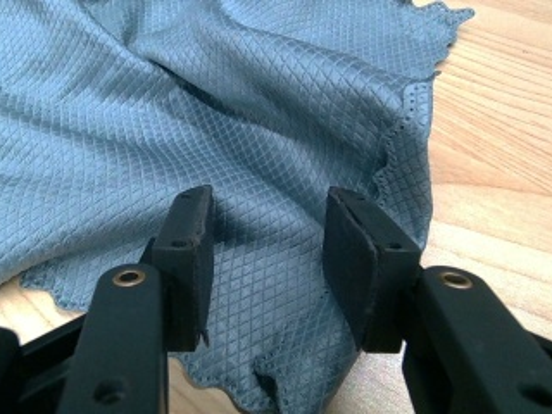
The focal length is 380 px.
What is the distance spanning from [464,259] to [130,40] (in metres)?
0.14

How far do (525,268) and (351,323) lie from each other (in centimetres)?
6.9

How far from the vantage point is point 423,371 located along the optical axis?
6.4 centimetres

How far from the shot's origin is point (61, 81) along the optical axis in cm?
12.8

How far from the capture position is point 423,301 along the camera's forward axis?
0.07 meters

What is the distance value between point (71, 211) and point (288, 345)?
2.51 inches

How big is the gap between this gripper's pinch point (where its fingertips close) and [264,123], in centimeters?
3.2

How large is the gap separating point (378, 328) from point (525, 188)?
92mm

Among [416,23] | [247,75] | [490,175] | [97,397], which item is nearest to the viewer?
[97,397]

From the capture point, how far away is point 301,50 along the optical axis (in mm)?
102

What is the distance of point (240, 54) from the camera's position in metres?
0.11

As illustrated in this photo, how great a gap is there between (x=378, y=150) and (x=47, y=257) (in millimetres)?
89

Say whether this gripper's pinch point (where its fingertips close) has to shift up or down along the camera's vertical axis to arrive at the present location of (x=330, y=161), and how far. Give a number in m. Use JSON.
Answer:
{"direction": "up", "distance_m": 0.019}

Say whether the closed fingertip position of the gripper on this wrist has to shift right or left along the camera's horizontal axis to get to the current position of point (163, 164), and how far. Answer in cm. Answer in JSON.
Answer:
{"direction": "left", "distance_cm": 3.1}

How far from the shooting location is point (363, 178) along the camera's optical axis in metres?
0.10

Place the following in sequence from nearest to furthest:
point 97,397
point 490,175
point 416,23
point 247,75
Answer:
point 97,397 → point 247,75 → point 490,175 → point 416,23

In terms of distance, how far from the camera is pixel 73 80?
0.13 metres

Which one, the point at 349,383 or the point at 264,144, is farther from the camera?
the point at 264,144

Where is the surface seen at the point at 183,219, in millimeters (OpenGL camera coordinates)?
(-19, -3, -76)

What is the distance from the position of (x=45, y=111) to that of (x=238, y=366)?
10.4cm

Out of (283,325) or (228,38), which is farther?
(228,38)

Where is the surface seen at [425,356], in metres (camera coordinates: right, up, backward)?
(0.024, -0.025, -0.064)

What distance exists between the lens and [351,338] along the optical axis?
8.5cm

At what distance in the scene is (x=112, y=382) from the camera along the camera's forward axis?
4.5 cm

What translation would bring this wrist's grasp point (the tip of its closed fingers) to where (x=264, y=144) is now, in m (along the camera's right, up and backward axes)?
(-0.001, 0.025, 0.001)

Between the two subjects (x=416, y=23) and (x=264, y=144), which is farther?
(x=416, y=23)

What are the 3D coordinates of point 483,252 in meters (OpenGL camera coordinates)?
(0.062, -0.014, -0.119)
